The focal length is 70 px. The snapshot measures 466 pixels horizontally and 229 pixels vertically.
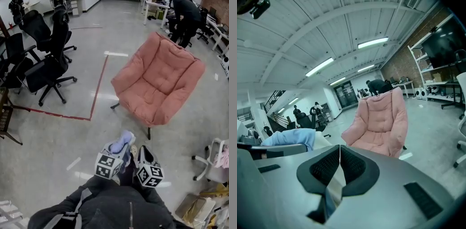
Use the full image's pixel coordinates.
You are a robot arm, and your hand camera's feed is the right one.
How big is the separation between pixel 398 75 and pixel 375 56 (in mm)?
1865

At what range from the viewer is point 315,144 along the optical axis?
130 millimetres

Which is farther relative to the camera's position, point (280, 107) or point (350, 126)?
point (280, 107)

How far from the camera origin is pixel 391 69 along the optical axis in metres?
3.938

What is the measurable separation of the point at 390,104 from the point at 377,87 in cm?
145.4

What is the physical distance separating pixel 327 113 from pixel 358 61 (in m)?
3.793

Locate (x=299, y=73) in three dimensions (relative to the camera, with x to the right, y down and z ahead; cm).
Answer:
(-224.0, -183.3, 216.3)

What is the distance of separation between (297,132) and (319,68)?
275.6cm

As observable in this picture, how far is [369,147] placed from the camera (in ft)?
2.081

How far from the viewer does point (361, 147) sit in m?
0.649

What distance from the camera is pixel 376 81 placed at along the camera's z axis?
2.043 m

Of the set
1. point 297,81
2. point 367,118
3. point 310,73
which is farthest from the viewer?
point 297,81

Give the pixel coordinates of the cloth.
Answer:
(289,138)

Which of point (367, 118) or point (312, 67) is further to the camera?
point (312, 67)

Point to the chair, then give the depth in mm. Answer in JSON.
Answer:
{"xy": [381, 121], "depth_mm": 873}

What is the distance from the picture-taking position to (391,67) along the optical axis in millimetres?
3849

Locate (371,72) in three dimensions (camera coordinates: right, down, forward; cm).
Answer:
(169.5, -331.7, 483.7)

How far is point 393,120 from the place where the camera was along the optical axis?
743 millimetres

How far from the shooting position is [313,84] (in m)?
3.927
